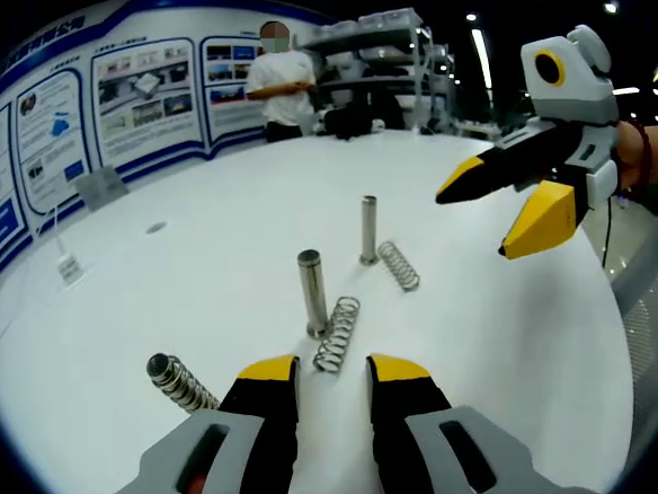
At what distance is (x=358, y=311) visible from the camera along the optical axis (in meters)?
0.158

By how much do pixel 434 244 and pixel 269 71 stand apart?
1.634m

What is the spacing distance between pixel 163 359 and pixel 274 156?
2.524 ft

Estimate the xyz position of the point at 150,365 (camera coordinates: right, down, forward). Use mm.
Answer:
(-65, 44, 61)

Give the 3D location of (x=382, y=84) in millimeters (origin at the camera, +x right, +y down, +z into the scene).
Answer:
(564, -1702, 2035)

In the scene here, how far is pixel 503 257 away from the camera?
0.192 metres

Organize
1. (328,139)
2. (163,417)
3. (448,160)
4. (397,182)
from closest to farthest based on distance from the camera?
(163,417) → (397,182) → (448,160) → (328,139)

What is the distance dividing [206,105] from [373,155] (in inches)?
74.85

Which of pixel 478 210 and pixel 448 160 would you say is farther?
pixel 448 160

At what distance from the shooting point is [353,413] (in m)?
0.098

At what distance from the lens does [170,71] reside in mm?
1248

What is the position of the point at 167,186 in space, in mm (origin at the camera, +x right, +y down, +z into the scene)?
(-490, -181, 587)

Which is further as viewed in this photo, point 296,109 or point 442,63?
point 442,63

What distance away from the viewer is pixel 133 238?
29.2 centimetres

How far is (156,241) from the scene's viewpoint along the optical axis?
272 mm

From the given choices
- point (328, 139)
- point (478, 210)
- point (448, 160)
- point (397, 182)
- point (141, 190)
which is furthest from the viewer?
point (328, 139)

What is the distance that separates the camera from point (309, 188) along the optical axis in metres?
0.393

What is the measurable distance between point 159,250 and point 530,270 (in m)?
0.421

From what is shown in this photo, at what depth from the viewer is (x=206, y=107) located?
5.506ft

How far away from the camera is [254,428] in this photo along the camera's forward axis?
54mm

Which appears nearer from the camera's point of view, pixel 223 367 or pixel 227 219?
pixel 223 367

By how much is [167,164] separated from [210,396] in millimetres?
2155

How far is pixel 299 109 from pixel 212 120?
98.1 centimetres
